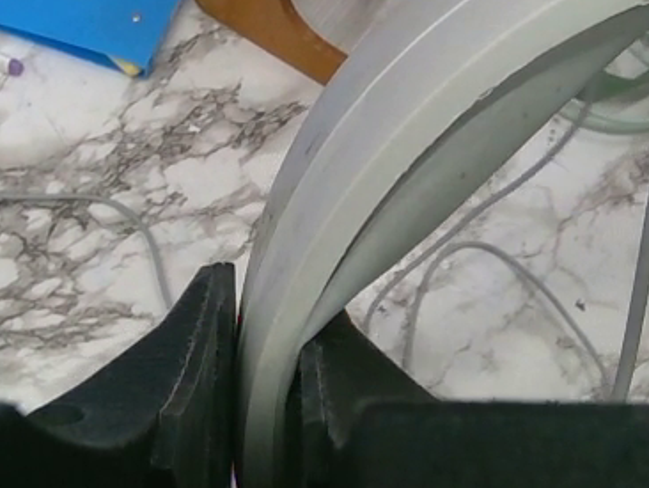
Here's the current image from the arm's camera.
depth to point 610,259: 548 millimeters
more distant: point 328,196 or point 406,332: point 406,332
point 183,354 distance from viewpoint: 94 millimeters
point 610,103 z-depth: 590 millimeters
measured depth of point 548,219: 551 millimeters
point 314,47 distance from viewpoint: 519 millimeters
